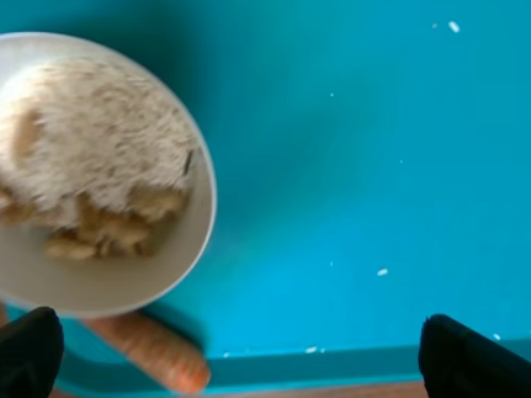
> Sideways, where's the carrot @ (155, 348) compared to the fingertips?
Best guess: 47 mm left.
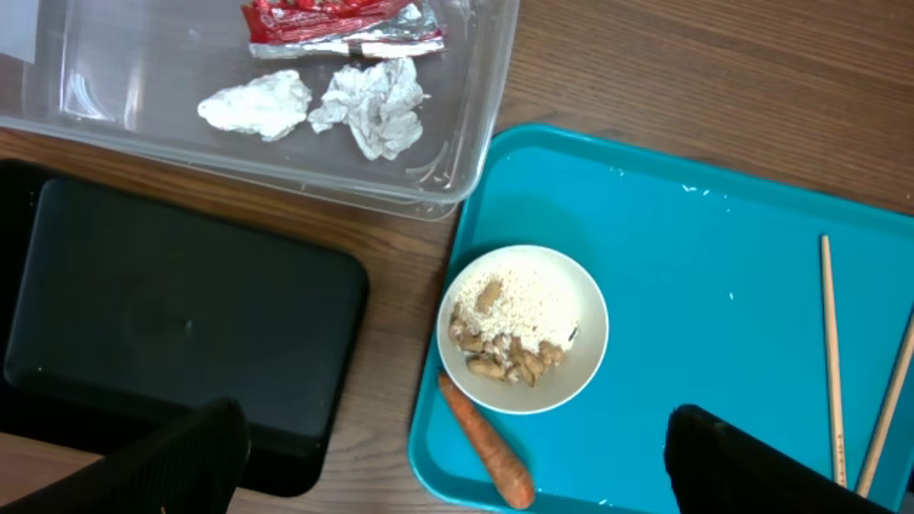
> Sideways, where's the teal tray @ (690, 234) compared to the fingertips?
Best guess: 185 mm right.
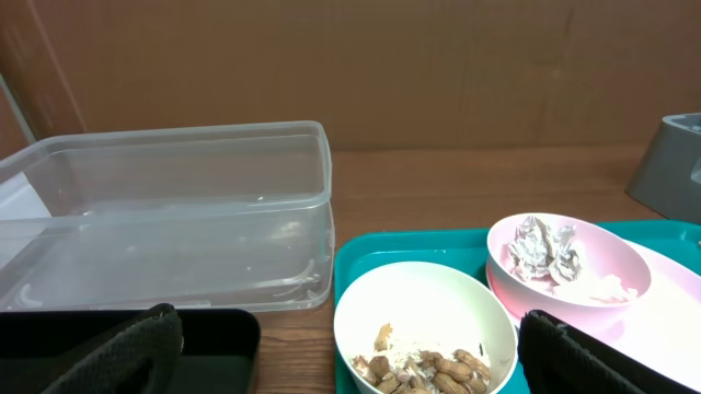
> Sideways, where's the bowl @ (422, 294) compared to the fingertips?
Best guess: 58 mm right.
